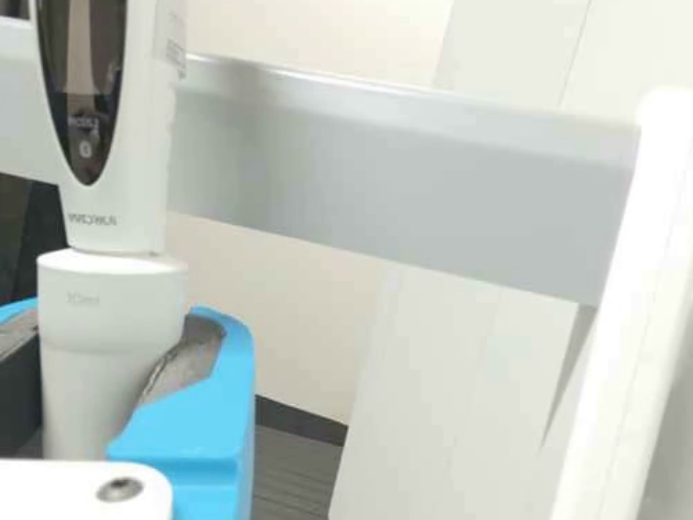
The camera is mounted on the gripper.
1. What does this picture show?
A white pipette-like device with a dark display sits against a blue gripper jaw, with a wide grey bar and a white post behind it.
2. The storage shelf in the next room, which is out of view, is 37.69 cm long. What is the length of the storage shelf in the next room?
37.69 cm
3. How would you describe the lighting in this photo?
Bright, with some washed-out whites
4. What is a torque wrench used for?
It is used to tighten a bolt or nut to a specific torque.
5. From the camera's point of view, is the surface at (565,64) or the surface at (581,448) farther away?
the surface at (565,64)
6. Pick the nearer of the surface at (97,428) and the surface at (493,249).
the surface at (97,428)
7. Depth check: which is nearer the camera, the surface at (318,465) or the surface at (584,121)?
the surface at (584,121)
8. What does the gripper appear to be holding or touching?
A white pipette-like device
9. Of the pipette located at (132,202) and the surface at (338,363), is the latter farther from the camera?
yes
